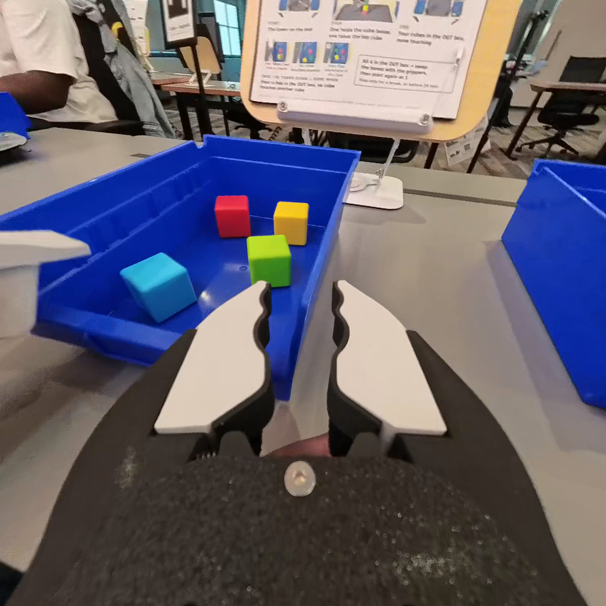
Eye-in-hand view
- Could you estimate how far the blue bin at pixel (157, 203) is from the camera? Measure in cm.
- roughly 27.7 cm
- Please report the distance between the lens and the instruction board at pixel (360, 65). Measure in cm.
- roughly 33.7 cm
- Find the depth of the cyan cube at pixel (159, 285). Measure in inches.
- roughly 8.4 in
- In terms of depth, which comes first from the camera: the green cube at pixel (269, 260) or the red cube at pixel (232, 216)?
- the green cube
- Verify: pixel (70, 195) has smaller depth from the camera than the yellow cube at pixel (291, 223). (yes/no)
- yes
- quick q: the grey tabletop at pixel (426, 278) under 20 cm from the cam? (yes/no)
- no
